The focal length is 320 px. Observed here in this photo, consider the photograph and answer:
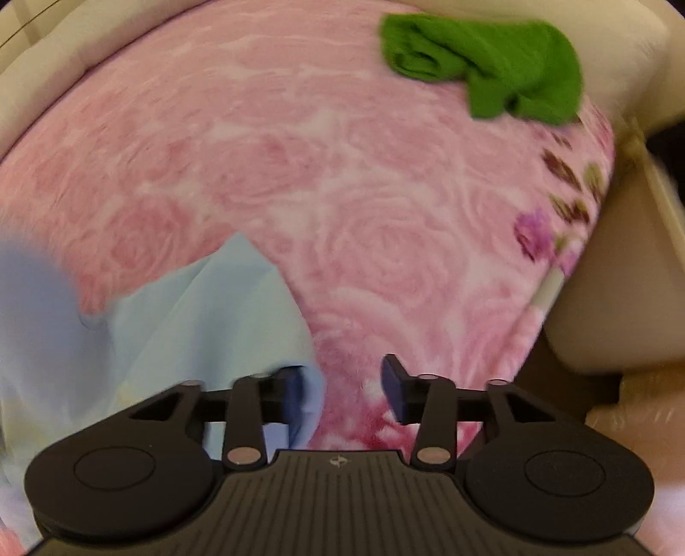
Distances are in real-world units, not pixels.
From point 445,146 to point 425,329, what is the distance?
0.20 meters

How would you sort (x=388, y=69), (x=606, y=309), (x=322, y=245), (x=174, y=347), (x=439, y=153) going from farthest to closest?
1. (x=606, y=309)
2. (x=388, y=69)
3. (x=439, y=153)
4. (x=322, y=245)
5. (x=174, y=347)

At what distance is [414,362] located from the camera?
225mm

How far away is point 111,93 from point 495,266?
0.69m

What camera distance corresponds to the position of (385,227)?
268 millimetres

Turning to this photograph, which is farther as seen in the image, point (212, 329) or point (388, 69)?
point (388, 69)

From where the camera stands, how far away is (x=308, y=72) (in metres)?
0.37

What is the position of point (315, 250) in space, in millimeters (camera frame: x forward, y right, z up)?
(262, -22, 35)

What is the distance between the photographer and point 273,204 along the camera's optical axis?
28.2 cm

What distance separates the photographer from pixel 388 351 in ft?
0.75

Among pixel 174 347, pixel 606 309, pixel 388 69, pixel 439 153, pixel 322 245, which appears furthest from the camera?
pixel 606 309

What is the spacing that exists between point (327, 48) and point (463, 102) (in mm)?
233

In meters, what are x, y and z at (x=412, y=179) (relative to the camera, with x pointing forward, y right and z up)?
(0.288, 0.068, 0.108)

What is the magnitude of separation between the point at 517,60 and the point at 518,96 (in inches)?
2.35

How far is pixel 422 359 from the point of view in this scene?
226mm

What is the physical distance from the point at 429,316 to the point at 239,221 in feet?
0.61

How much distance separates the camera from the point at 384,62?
1.229 ft

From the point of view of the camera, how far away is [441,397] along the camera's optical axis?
8.4cm

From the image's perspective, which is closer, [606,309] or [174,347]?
[174,347]

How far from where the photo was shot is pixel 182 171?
308 millimetres

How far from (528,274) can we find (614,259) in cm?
38.9

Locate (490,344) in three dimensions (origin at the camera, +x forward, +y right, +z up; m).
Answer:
(0.231, 0.117, -0.041)

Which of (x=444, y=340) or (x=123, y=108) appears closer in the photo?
(x=444, y=340)
